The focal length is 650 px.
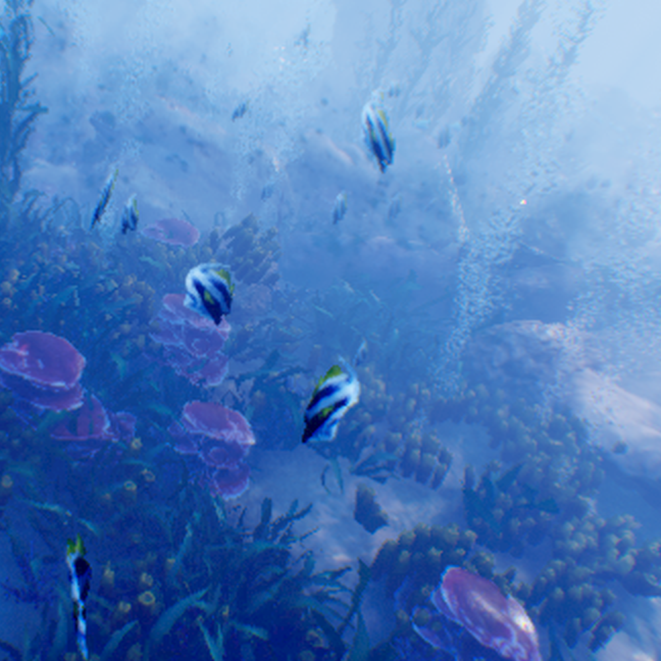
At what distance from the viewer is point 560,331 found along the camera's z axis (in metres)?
12.9

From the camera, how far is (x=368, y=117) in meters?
6.35

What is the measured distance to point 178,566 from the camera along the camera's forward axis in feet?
21.7

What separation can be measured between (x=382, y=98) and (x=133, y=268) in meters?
5.12

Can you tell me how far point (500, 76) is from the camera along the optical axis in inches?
813

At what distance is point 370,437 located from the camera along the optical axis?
31.4 ft

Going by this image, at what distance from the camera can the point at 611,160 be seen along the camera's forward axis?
3503 cm

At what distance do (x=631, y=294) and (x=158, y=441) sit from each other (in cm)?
1049

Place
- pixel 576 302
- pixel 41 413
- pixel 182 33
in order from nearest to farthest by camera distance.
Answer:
pixel 41 413, pixel 576 302, pixel 182 33

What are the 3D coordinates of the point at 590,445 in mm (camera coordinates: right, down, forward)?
(3929, 1763, 11484)

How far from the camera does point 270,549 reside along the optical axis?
23.8ft

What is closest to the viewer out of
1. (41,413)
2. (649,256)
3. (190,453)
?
(41,413)

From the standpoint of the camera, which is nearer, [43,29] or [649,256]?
[43,29]

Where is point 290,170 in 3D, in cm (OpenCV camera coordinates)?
(-132, -494, 1988)

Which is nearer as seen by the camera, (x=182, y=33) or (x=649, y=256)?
(x=649, y=256)

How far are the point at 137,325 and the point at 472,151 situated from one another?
14.1 m

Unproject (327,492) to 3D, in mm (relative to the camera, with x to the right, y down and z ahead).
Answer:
(-118, 2008, 8489)

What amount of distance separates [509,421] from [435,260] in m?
4.40

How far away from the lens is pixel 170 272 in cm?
1093

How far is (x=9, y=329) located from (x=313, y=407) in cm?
601

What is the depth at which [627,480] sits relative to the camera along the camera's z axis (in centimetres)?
1123

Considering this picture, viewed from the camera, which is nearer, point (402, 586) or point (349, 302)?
point (402, 586)

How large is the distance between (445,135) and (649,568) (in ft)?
29.0
